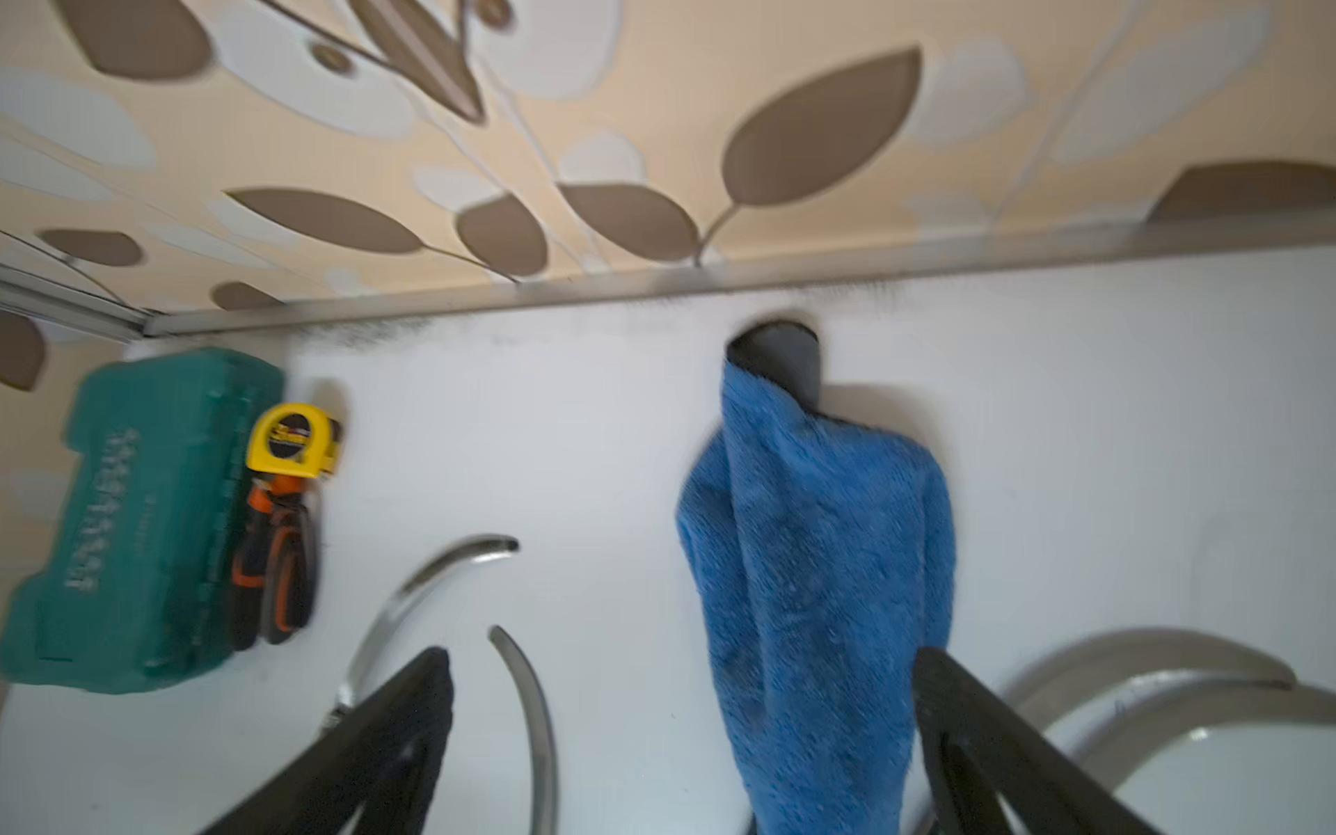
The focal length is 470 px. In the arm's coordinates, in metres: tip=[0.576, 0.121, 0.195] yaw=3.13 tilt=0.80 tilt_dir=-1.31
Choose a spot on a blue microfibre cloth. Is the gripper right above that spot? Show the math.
Blue microfibre cloth: pixel (814, 511)
Going straight down, the gripper lands at: (761, 609)
Offset right in the picture ≈ 0.028 m
Offset up in the picture ≈ 0.045 m
Picture right, in the arm's axes = (cos(yaw), sin(yaw)) = (cos(3.13), sin(3.13)) = (-1.000, 0.012)
Picture up, in the arm's axes = (-sin(yaw), cos(yaw)) = (-0.012, -1.000)
Move = offset right · picture right + offset up · picture up = 0.028 · (-1.000, 0.012) + 0.045 · (-0.012, -1.000) = (-0.029, -0.045) m
Target = tip + move = (0.576, 0.121) + (-0.029, -0.045) = (0.547, 0.076) m
Length of the move = √((-0.029)² + (-0.045)²) = 0.054 m
Lined up (within 0.02 m)? 0.054 ≥ 0.02, so no
